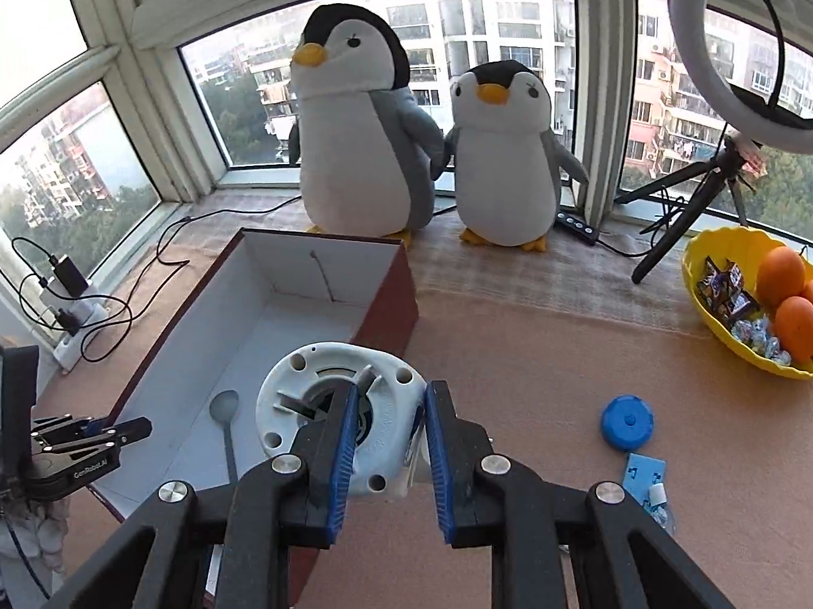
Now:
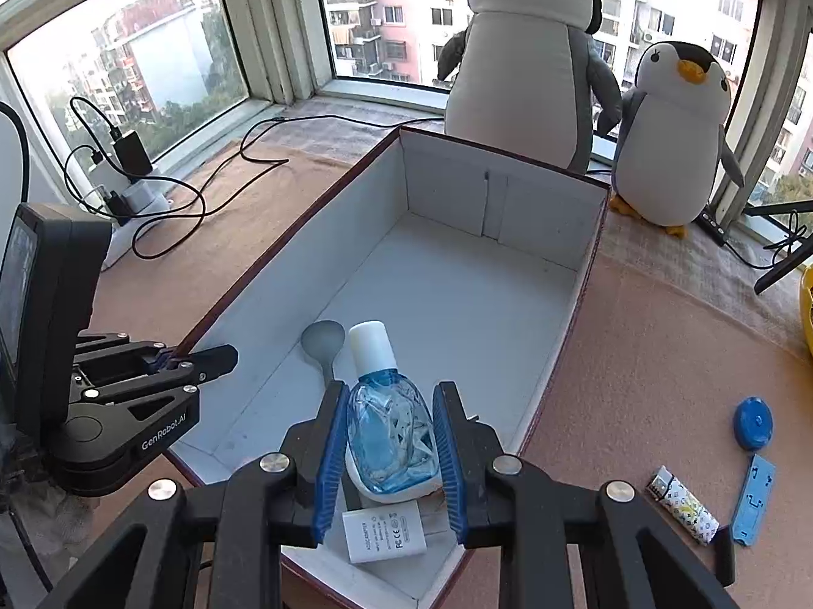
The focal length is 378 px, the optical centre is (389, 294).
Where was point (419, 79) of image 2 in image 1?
hidden
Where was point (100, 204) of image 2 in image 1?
[53, 321]
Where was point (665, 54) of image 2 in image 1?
[466, 84]
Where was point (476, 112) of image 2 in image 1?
[319, 190]
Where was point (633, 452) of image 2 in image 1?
hidden
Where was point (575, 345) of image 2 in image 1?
hidden
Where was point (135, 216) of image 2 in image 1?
[82, 327]
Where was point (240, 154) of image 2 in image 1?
[157, 258]
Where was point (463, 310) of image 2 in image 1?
hidden
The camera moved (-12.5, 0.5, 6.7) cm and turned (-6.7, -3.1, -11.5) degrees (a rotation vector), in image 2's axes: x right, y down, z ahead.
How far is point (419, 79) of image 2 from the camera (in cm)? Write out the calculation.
Same point in image 1: hidden, so can't triangulate
Depth ≈ 54.1 cm
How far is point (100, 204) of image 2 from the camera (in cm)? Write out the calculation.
Same point in image 1: (53, 321)
Lens distortion: too large to triangulate
Depth ≈ 38.2 cm
